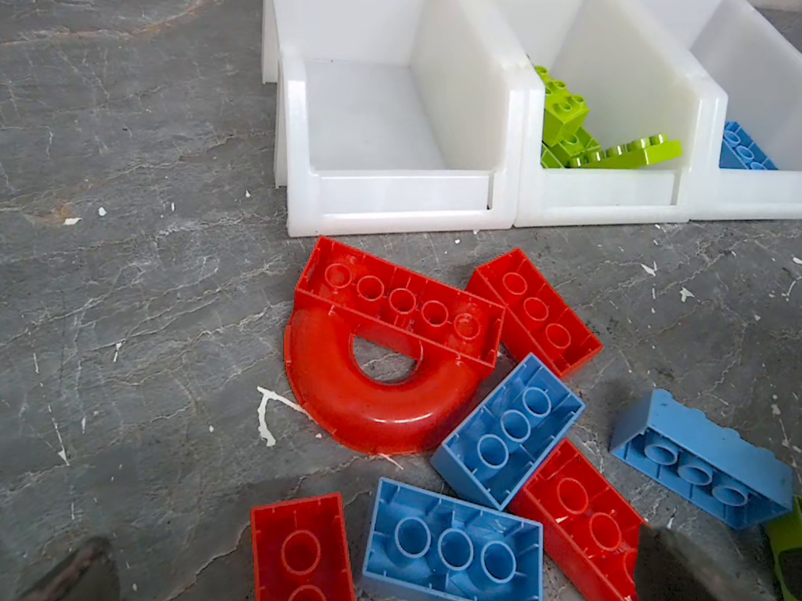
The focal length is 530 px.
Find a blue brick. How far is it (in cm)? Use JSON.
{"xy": [451, 556], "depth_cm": 19.7}
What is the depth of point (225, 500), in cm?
20.5
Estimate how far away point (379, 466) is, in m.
0.224
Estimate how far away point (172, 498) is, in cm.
20.1
